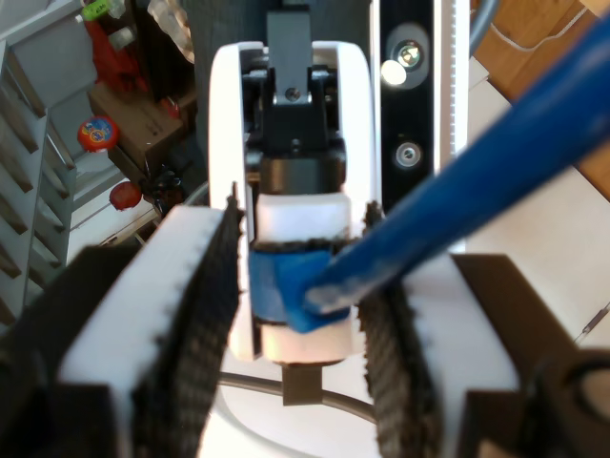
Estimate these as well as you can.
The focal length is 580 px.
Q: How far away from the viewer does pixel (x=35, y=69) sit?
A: 3374 millimeters
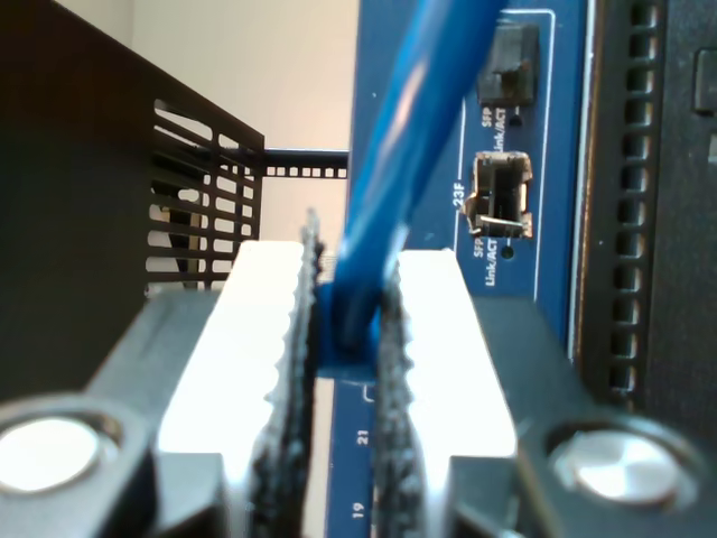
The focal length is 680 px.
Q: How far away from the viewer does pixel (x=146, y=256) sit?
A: 378 millimeters
